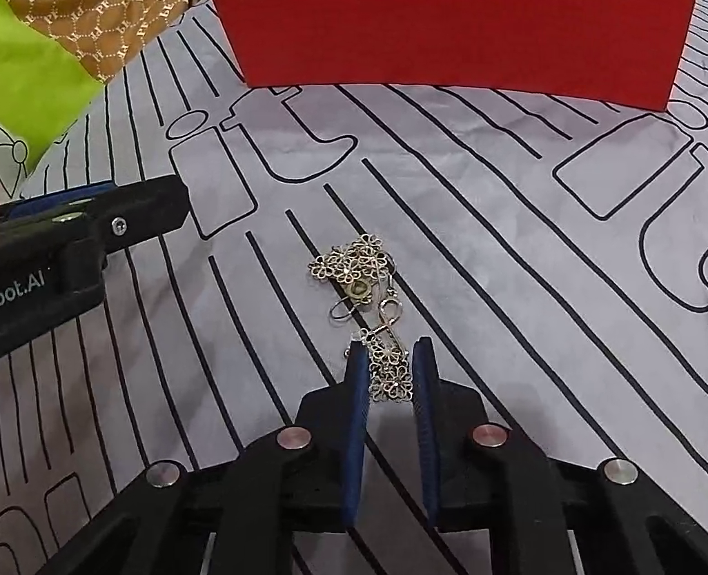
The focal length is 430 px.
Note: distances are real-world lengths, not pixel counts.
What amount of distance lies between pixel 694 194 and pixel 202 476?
18.8 cm

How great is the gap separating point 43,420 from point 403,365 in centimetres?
15.9

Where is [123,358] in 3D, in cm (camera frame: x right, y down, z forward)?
(-9.2, 3.0, 15.2)

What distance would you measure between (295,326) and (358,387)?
0.161ft

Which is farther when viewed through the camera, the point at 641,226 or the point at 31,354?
the point at 31,354

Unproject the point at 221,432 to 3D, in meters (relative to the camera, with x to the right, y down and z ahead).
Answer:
(-0.044, 0.048, 0.130)

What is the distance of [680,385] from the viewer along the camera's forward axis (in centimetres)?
10.1

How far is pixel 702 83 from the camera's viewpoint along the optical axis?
0.505ft

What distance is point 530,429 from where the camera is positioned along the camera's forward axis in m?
0.110

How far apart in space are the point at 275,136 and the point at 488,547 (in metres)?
0.187

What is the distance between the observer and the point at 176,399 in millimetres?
139

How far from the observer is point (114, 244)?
0.357 feet

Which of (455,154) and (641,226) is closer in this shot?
(641,226)

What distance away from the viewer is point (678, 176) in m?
0.133

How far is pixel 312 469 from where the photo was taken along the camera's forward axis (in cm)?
7.5

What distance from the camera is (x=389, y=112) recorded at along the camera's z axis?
0.183m

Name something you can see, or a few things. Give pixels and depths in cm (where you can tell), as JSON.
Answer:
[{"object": "striped grey bedsheet", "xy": [597, 270], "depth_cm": 12.7}, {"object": "silver flower-link bracelet", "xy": [370, 301]}, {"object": "red box", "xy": [459, 22], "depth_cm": 15.2}]
